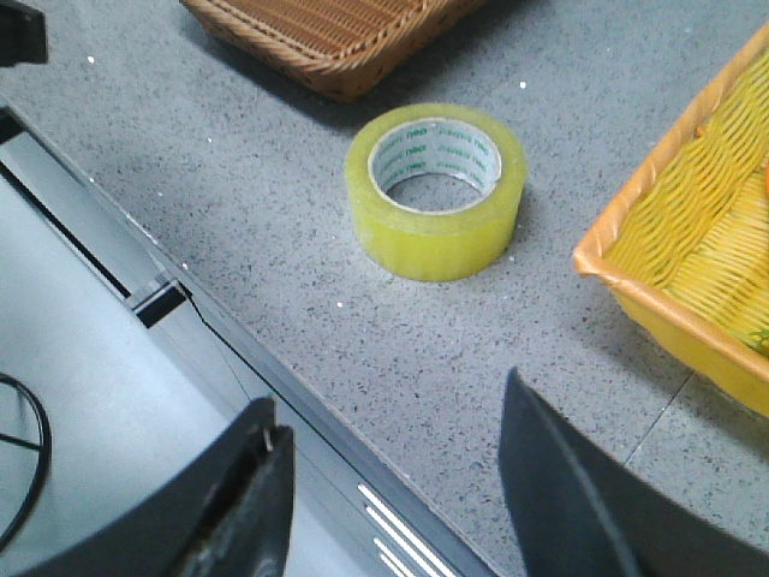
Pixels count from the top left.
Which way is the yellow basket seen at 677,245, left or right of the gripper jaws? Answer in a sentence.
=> The lateral correction needed for the yellow basket seen at 677,245 is to the right.
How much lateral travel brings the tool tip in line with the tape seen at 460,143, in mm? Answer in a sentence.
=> Lining my fingers up with the tape seen at 460,143 takes a sideways move of 48 millimetres to the right.
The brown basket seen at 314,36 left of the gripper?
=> Yes.
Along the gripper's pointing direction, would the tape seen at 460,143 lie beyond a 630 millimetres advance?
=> No.
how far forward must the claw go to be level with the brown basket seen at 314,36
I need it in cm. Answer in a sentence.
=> Along the gripper's pointing direction, the brown basket seen at 314,36 lies ahead of the fingertips by 43.8 centimetres.
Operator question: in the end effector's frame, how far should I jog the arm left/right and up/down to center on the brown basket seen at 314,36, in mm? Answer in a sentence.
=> The alignment correction needed for the brown basket seen at 314,36 in gripper coordinates is 62 millimetres to the left and 83 millimetres up.
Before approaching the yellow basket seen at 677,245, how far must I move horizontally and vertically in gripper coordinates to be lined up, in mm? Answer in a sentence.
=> Aligning the claw with the yellow basket seen at 677,245 in the gripper's own frame takes 167 millimetres to the right and 35 millimetres down.
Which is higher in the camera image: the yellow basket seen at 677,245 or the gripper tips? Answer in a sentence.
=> The yellow basket seen at 677,245 is higher in the camera image.
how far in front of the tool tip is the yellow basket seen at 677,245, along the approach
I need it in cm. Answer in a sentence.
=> In the pointing direction, the distance still to close between the jaws and the yellow basket seen at 677,245 is 23.3 centimetres.
